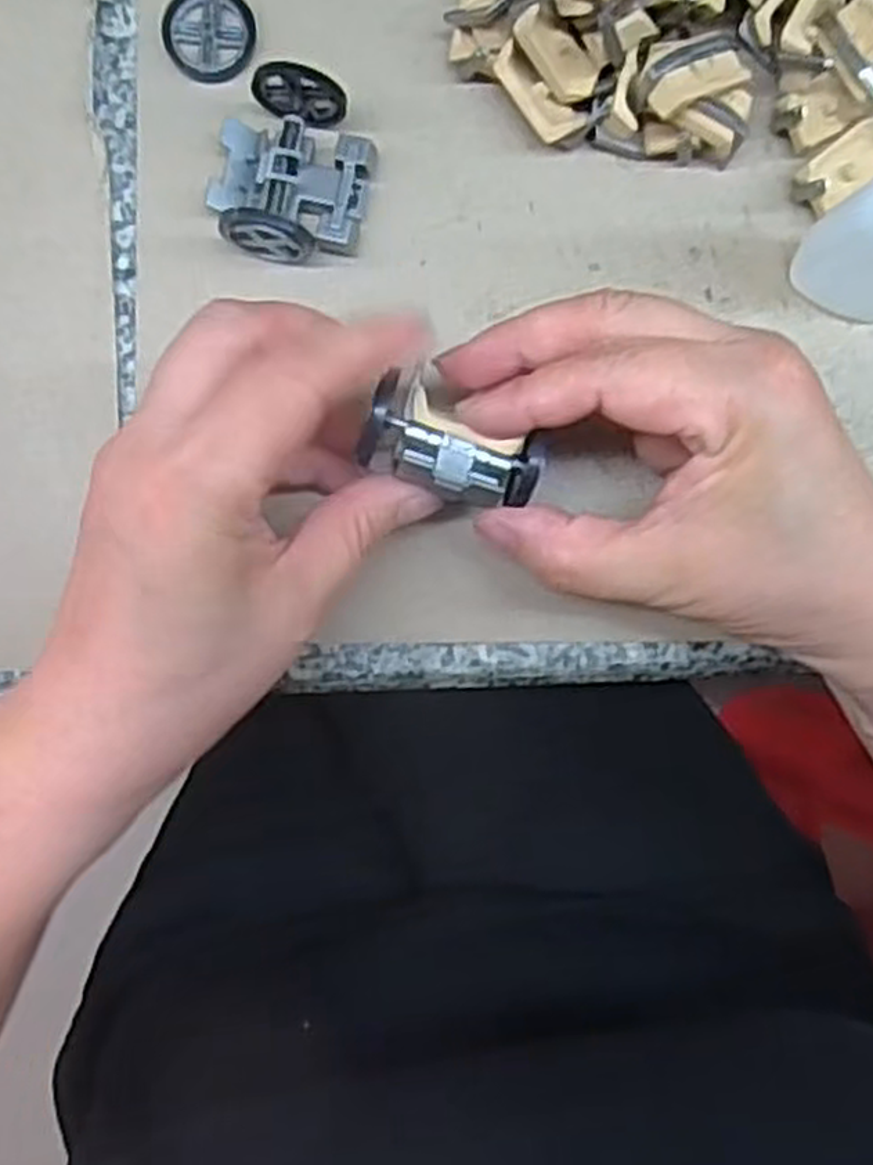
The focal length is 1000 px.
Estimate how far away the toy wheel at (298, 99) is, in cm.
29.3
